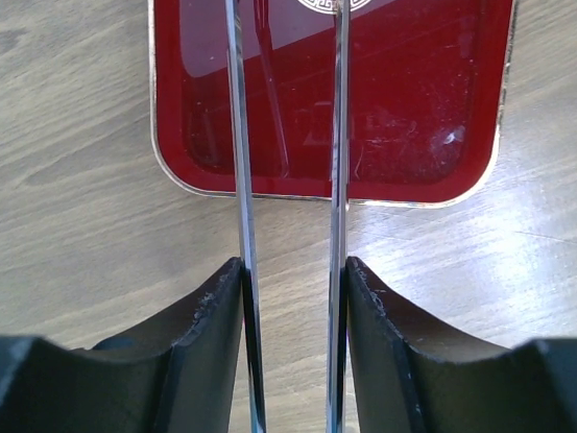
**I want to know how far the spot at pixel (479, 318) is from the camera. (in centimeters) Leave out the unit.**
23.0

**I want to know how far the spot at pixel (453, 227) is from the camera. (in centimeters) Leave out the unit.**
22.0

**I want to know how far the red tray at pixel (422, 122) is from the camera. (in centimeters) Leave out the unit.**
20.6

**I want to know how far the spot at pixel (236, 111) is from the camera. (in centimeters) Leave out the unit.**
21.4

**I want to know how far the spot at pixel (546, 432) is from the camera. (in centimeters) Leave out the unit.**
3.5

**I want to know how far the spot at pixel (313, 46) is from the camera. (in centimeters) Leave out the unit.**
20.4

